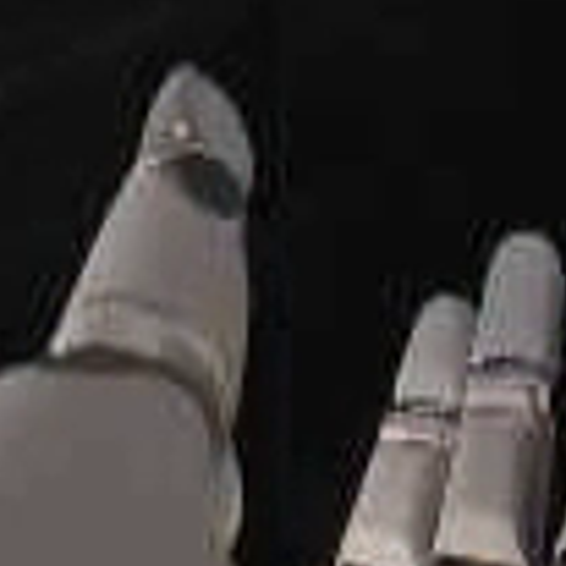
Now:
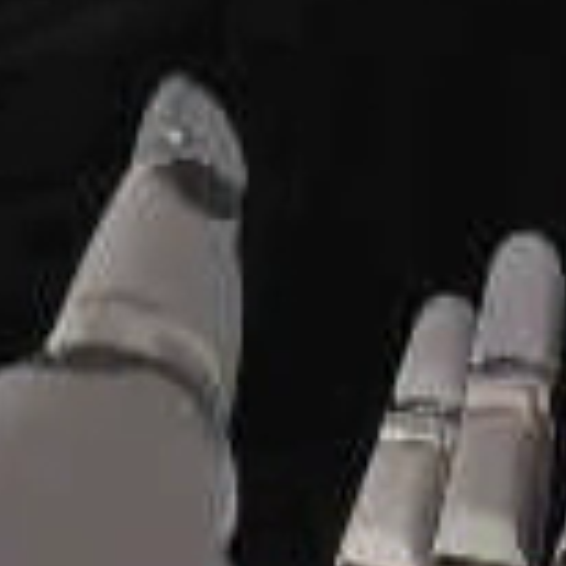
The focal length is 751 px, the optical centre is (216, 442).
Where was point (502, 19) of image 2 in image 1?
[556, 21]
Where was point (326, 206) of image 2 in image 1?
[380, 216]
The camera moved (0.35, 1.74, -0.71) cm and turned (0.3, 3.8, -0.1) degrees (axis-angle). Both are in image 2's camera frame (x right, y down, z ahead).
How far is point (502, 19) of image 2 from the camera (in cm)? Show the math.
Same point in image 1: (556, 21)
Lens distortion: too large to triangulate
Depth by eye ≈ 84.3 cm
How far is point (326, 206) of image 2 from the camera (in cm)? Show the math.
Same point in image 1: (380, 216)
Lens distortion: too large to triangulate
Depth by eye ≈ 82.3 cm
